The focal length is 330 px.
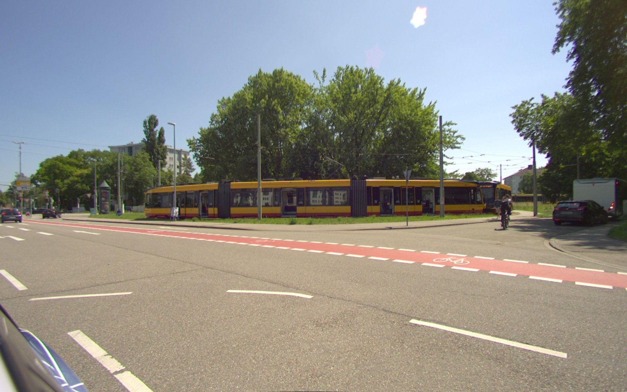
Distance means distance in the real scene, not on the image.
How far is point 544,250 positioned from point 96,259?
42.4 feet

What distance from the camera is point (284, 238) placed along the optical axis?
45.6 ft

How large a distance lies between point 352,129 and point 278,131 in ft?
33.1

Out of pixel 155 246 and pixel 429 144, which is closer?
pixel 155 246

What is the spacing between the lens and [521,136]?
91.4 ft

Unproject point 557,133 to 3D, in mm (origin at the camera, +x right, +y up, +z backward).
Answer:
(19285, 4621, -25280)

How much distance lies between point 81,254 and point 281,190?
18.2 metres

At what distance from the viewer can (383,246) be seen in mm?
10586

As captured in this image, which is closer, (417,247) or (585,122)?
(417,247)

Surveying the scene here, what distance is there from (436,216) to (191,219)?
22.3 metres

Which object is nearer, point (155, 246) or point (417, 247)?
point (417, 247)

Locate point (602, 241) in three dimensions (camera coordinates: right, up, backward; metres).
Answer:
(9.64, -1.49, -10.70)

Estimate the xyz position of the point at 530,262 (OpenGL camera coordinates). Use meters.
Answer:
(5.20, -1.54, -7.62)

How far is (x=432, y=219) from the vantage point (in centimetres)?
2312

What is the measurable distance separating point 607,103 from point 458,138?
20.0 m

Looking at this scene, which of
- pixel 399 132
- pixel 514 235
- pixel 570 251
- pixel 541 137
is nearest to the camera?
pixel 570 251

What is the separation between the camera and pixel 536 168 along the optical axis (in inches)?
1268

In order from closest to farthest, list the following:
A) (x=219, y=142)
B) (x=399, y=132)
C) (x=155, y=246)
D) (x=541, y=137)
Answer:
(x=155, y=246) < (x=541, y=137) < (x=399, y=132) < (x=219, y=142)

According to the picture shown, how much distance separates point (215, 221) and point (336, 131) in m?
20.1

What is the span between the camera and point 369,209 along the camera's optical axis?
87.6 feet

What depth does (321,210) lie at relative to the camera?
26857 millimetres

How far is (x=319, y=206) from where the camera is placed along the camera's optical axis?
2688 cm

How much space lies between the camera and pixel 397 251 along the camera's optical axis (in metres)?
9.47
